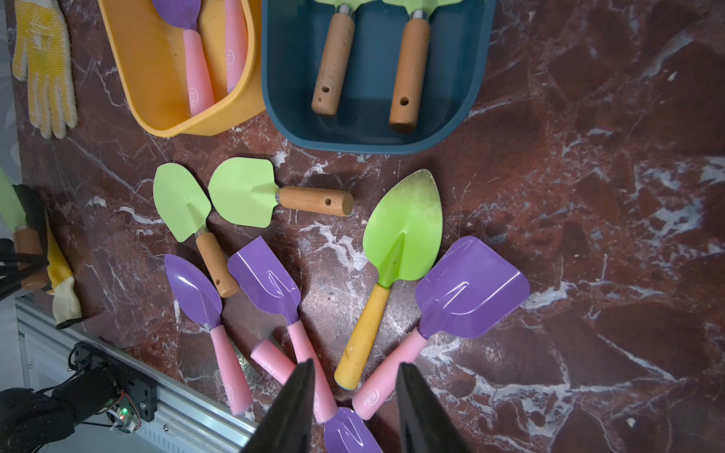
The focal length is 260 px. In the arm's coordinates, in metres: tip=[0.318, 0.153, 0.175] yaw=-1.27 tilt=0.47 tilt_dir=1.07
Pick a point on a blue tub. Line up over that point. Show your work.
Blue tub: pixel (295, 21)
Spot straight below the gripper: (412, 262)
Offset right in the picture ≈ -0.109 m
Offset up in the picture ≈ 0.206 m
Picture right, in the arm's axes = (cos(yaw), sin(yaw)) = (cos(-1.27), sin(-1.27)) = (0.296, -0.955)
Picture up, in the arm's axes = (-sin(yaw), cos(yaw)) = (0.955, 0.296)
Move = offset right · picture right + offset up · picture up = -0.109 · (0.296, -0.955) + 0.206 · (0.955, 0.296) = (0.164, 0.165) m
Target = tip + move = (0.318, 0.153) + (0.164, 0.165) = (0.482, 0.318) m
Length of the move = √(0.164² + 0.165²) = 0.233 m
Lined up before the move (within 0.02 m)? 0.233 ≥ 0.02, so no
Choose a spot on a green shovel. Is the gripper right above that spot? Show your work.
Green shovel: pixel (404, 230)
Spot straight below the gripper: (412, 262)
Offset right in the picture ≈ -0.009 m
Offset up in the picture ≈ 0.028 m
Picture right, in the arm's axes = (cos(yaw), sin(yaw)) = (cos(-1.27), sin(-1.27)) = (0.296, -0.955)
Picture up, in the arm's axes = (-sin(yaw), cos(yaw)) = (0.955, 0.296)
Move = offset right · picture right + offset up · picture up = -0.009 · (0.296, -0.955) + 0.028 · (0.955, 0.296) = (0.024, 0.017) m
Target = tip + move = (0.318, 0.153) + (0.024, 0.017) = (0.342, 0.170) m
Length of the move = √(0.024² + 0.017²) = 0.029 m
Lined up (within 0.02 m)? 0.029 ≥ 0.02, so no
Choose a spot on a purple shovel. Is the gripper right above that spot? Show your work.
Purple shovel: pixel (195, 291)
Spot straight below the gripper: (412, 262)
Offset right in the picture ≈ -0.287 m
Offset up in the picture ≈ -0.065 m
Picture right, in the arm's axes = (cos(yaw), sin(yaw)) = (cos(-1.27), sin(-1.27)) = (0.296, -0.955)
Picture up, in the arm's axes = (-sin(yaw), cos(yaw)) = (0.955, 0.296)
Move = offset right · picture right + offset up · picture up = -0.287 · (0.296, -0.955) + (-0.065) · (0.955, 0.296) = (-0.147, 0.255) m
Target = tip + move = (0.318, 0.153) + (-0.147, 0.255) = (0.171, 0.408) m
Length of the move = √((-0.147)² + 0.255²) = 0.294 m
Lined up (within 0.02 m)? 0.294 ≥ 0.02, so no
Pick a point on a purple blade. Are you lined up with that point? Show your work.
Purple blade: pixel (263, 277)
Spot straight below the gripper: (412, 262)
Offset right in the picture ≈ -0.171 m
Offset up in the picture ≈ -0.032 m
Picture right, in the arm's axes = (cos(yaw), sin(yaw)) = (cos(-1.27), sin(-1.27)) = (0.296, -0.955)
Picture up, in the arm's axes = (-sin(yaw), cos(yaw)) = (0.955, 0.296)
Move = offset right · picture right + offset up · picture up = -0.171 · (0.296, -0.955) + (-0.032) · (0.955, 0.296) = (-0.081, 0.154) m
Target = tip + move = (0.318, 0.153) + (-0.081, 0.154) = (0.237, 0.307) m
Length of the move = √((-0.081)² + 0.154²) = 0.174 m
Lined up (within 0.02 m)? 0.174 ≥ 0.02, so no
